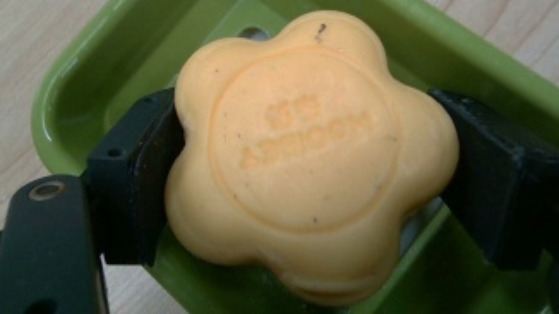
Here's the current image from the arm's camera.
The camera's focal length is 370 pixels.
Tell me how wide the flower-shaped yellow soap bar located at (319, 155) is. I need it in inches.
1.9
